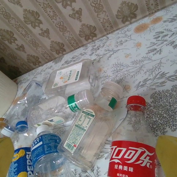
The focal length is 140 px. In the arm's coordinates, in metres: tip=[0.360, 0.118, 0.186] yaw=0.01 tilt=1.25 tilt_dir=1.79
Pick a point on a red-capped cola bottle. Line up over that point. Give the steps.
Red-capped cola bottle: pixel (133, 147)
Spot straight below the gripper: (137, 176)
Gap right in the picture ≈ 0.004 m
Gap up in the picture ≈ 0.031 m
Picture right, in the arm's axes = (cos(yaw), sin(yaw)) = (cos(0.01), sin(0.01)) = (1.000, 0.010)
Picture up, in the arm's axes = (-sin(yaw), cos(yaw)) = (-0.010, 1.000)
Move = gap right × picture right + gap up × picture up = 0.004 × (1.000, 0.010) + 0.031 × (-0.010, 1.000) = (0.004, 0.031) m
New position = tip + move = (0.360, 0.118) + (0.004, 0.031) = (0.364, 0.149) m
Length of the move = √(0.004² + 0.031²) = 0.031 m
Lined up to begin with (within 0.02 m)? 0.031 ≥ 0.02, so no
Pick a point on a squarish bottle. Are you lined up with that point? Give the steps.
Squarish bottle: pixel (69, 77)
Spot straight below the gripper: (137, 176)
Gap right in the picture ≈ -0.110 m
Gap up in the picture ≈ 0.231 m
Picture right, in the arm's axes = (cos(yaw), sin(yaw)) = (cos(0.01), sin(0.01)) = (1.000, 0.010)
Picture up, in the arm's axes = (-sin(yaw), cos(yaw)) = (-0.010, 1.000)
Move = gap right × picture right + gap up × picture up = -0.110 × (1.000, 0.010) + 0.231 × (-0.010, 1.000) = (-0.112, 0.230) m
New position = tip + move = (0.360, 0.118) + (-0.112, 0.230) = (0.248, 0.348) m
Length of the move = √((-0.112)² + 0.230²) = 0.256 m
Lined up (within 0.02 m)? 0.256 ≥ 0.02, so no
